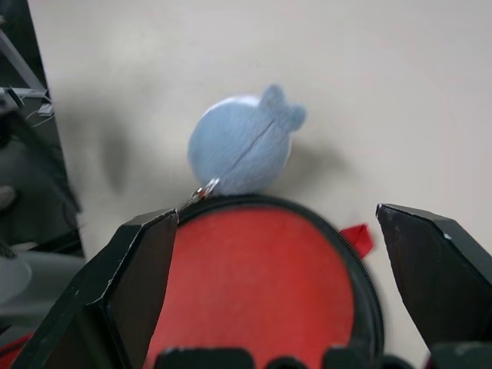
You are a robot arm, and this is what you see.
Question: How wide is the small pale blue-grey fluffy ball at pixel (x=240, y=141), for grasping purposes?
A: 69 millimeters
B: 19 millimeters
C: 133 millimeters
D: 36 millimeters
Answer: A

